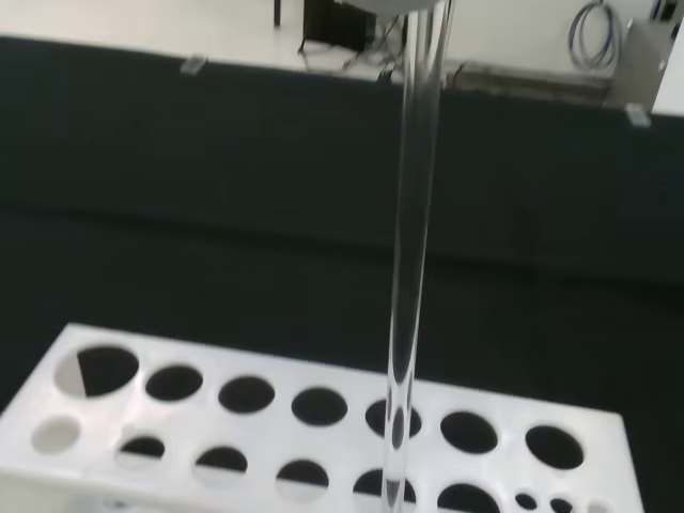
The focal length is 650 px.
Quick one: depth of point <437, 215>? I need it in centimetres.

The camera sees point <437, 215> at a depth of 53.4 centimetres.

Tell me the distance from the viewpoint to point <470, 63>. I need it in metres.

The distance from the camera to point <470, 63> is 2.615 metres.

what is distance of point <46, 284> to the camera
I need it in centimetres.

Point <46, 284> lies at roughly 43.0 centimetres from the camera.

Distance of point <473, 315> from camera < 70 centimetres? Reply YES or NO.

YES.

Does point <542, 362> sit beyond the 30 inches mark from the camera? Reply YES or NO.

NO.

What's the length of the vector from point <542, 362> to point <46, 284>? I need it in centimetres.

The vector from point <542, 362> to point <46, 284> has a length of 32.1 centimetres.

